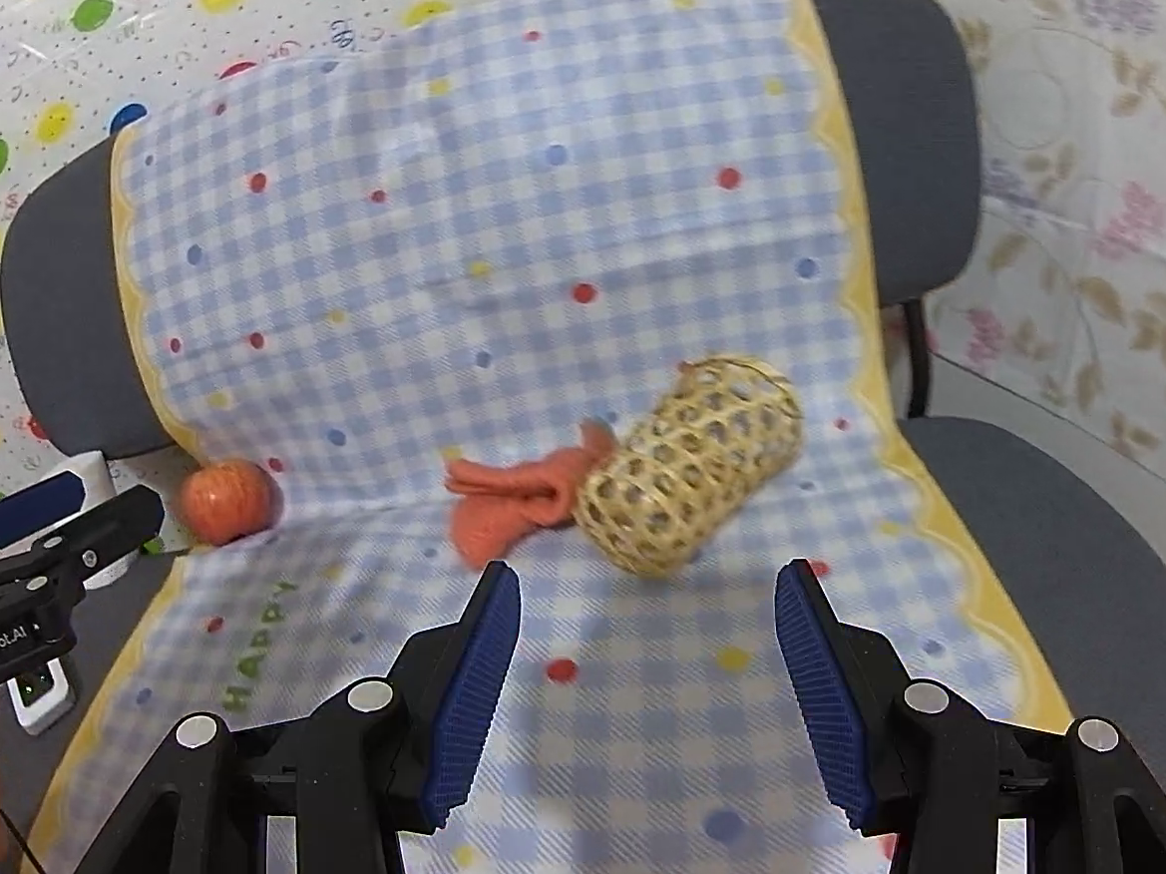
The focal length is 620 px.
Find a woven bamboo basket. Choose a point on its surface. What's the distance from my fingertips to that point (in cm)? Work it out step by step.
Where the fingertips would meet: pixel (648, 594), depth ≈ 12.9 cm
Woven bamboo basket: pixel (728, 426), depth ≈ 35.0 cm
Forward = object depth - fingertip depth = 35.0 - 12.9 = 22.1 cm
Right of the fingertips ≈ 4.7 cm
Down from the fingertips ≈ -3.6 cm
Distance = sqrt(forward^2 + right^2 + down^2) = sqrt(22.1^2 + 4.7^2 + (-3.6)^2) = 22.9 cm
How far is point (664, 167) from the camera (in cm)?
39.5
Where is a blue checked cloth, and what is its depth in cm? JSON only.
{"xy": [357, 250], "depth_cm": 38.3}
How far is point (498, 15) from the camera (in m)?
0.363
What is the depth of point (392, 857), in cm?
5.0
